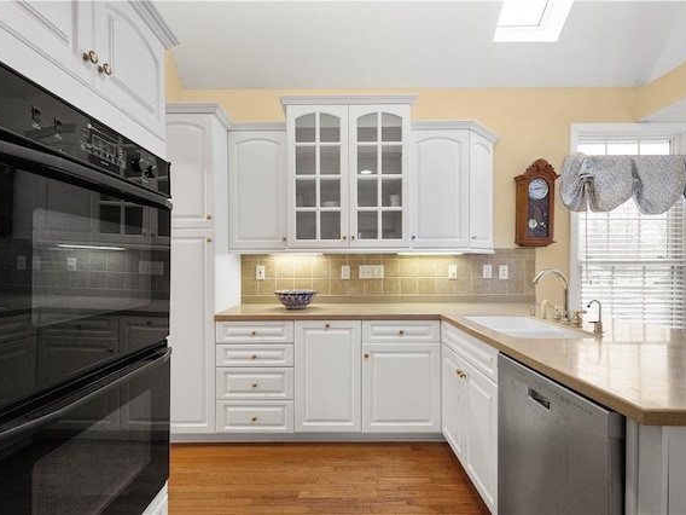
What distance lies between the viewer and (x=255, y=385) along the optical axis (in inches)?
101

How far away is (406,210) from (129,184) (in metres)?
2.04

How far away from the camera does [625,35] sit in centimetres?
288

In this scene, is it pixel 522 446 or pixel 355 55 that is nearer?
pixel 522 446

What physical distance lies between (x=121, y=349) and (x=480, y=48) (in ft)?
9.99

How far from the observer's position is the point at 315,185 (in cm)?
282

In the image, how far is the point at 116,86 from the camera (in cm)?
110

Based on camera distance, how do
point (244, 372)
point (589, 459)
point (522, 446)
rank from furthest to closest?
1. point (244, 372)
2. point (522, 446)
3. point (589, 459)

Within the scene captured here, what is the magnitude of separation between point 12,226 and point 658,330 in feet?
7.83

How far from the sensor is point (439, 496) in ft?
6.71

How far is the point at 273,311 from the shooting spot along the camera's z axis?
2.74 meters

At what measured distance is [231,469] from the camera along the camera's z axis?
7.52 feet

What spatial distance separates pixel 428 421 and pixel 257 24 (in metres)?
2.93

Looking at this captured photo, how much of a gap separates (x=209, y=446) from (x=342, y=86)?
277 cm

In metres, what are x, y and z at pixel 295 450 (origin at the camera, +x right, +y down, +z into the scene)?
(-0.30, 1.22, 2.51)

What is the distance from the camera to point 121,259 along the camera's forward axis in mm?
1039

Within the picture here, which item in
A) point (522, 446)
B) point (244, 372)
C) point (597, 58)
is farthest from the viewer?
point (597, 58)

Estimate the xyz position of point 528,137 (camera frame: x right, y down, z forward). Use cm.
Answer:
(147, -95, 320)

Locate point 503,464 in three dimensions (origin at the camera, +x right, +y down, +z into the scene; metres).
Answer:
(0.64, 0.83, 1.62)

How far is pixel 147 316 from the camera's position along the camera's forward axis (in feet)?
3.89

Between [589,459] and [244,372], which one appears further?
[244,372]

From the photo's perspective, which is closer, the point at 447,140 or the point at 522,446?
the point at 522,446

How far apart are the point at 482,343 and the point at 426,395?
34.3 inches
